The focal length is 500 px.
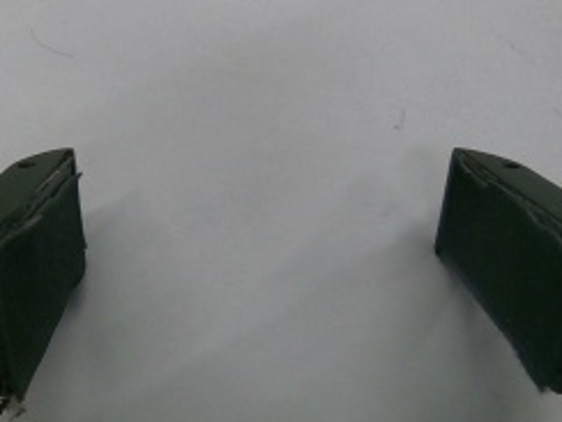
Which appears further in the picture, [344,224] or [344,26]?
[344,26]

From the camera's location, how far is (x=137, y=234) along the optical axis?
107 millimetres

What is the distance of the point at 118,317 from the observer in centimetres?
9.9

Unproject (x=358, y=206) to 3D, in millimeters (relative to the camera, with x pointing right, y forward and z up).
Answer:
(17, 114, 1)

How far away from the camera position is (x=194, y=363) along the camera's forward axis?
97 millimetres

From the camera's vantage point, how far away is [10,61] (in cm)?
12.3

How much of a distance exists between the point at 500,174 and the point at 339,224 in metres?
0.04

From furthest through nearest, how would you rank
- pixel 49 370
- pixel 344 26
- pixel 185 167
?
1. pixel 344 26
2. pixel 185 167
3. pixel 49 370

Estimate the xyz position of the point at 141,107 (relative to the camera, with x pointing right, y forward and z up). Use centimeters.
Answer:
(-3.4, 12.0, 2.6)

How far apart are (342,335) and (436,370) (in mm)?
19

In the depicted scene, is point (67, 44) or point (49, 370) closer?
point (49, 370)

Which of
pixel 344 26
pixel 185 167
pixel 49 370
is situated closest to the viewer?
pixel 49 370

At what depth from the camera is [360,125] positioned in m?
0.12

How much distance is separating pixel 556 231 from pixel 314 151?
0.189ft

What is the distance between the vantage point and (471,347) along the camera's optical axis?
0.338 feet

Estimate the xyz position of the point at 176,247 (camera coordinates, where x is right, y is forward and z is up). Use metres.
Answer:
(-0.023, 0.106, -0.008)

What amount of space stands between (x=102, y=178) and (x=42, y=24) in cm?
5.3

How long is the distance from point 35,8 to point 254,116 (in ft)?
0.23

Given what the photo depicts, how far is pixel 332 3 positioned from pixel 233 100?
0.04 metres

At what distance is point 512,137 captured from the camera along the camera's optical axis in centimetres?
12.4

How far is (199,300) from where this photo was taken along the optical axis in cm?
10.2

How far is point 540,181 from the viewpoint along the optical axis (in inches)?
3.30
